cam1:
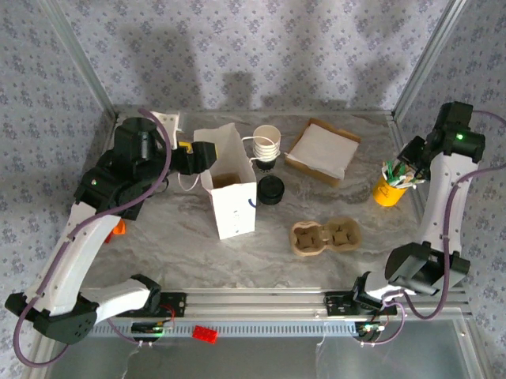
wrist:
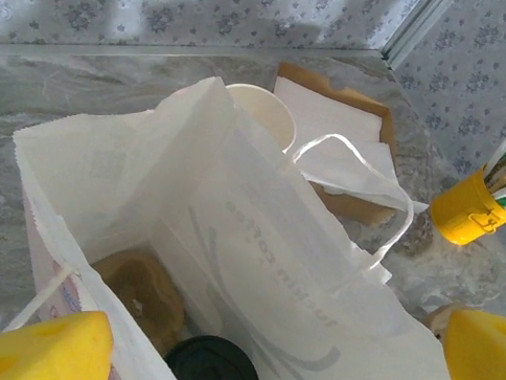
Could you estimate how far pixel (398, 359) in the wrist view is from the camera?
Its depth is about 224 mm.
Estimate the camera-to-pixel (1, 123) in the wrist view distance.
Maybe 496 mm.
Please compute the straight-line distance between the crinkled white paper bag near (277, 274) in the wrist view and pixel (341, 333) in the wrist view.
Just about 56 mm.
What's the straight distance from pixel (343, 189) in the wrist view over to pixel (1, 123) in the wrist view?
They're about 432 mm apart.
